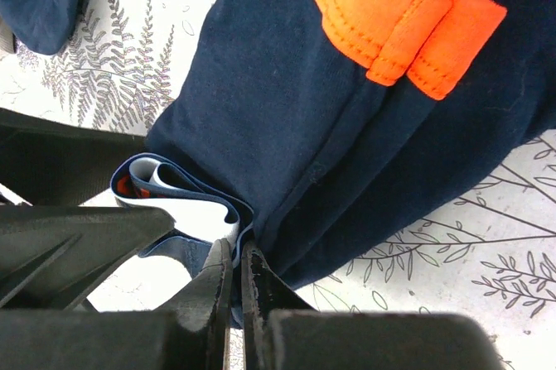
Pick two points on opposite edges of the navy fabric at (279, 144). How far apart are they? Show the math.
Physical span ≈ 13.3 cm
Opposite edges: (147, 144), (519, 144)
Span in pixels = 519 − 147 = 372 px
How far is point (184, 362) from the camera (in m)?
0.04
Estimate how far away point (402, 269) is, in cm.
12.2
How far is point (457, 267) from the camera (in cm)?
11.0
